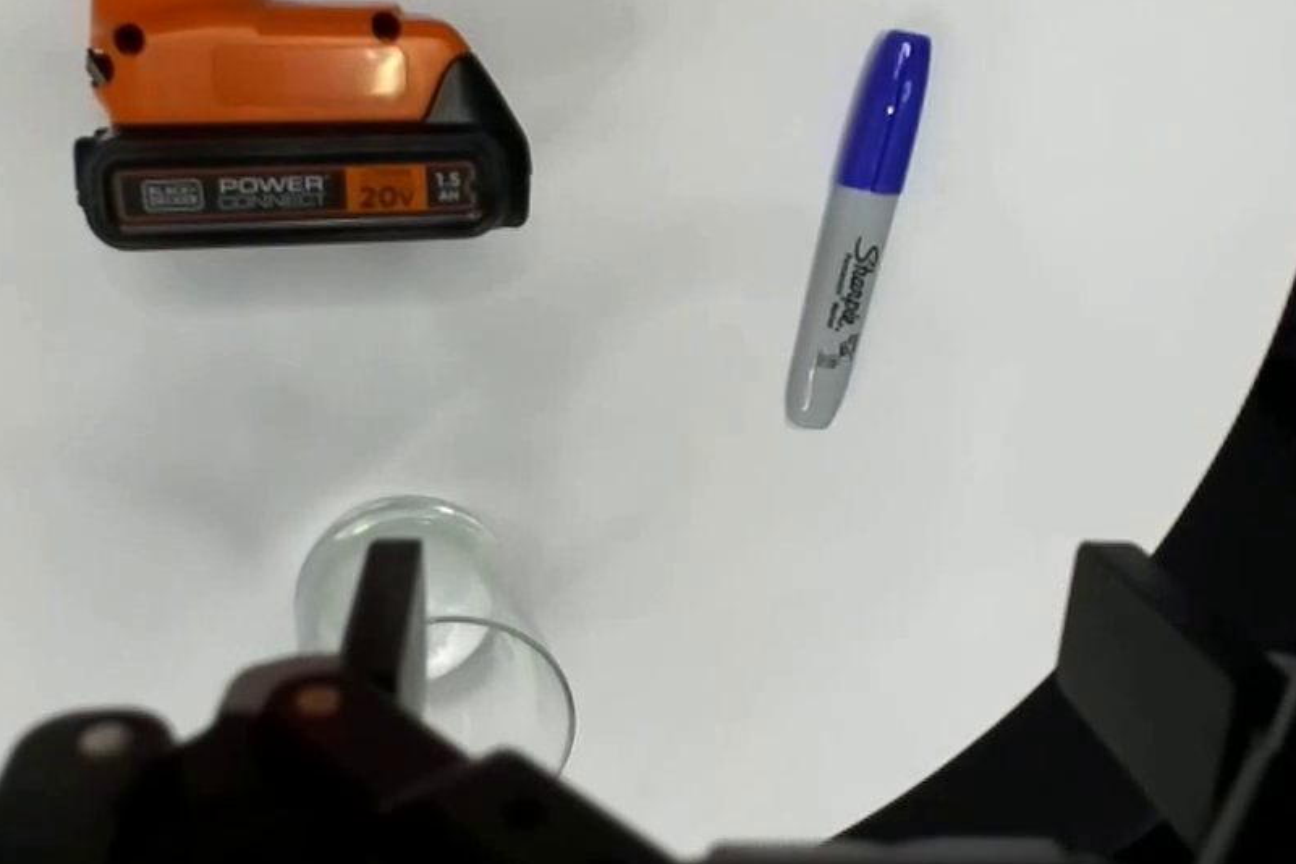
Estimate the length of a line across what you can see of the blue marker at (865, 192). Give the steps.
True size: about 13.4 cm
Endpoints: (804, 427), (907, 32)
Size in the image = sqrt((907 - 804)^2 + (427 - 32)^2) = 408 px
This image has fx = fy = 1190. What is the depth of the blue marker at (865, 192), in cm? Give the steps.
Distance from the camera = focal length * true size / size in the image = 1190 * 13.4 / 408 = 39.1 cm
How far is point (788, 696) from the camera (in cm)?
48.2
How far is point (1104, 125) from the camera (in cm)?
41.0
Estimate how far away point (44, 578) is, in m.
0.40
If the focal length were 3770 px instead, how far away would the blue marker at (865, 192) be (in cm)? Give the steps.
Distance from the camera = focal length * true size / size in the image = 3770 * 13.4 / 408 = 123.8 cm
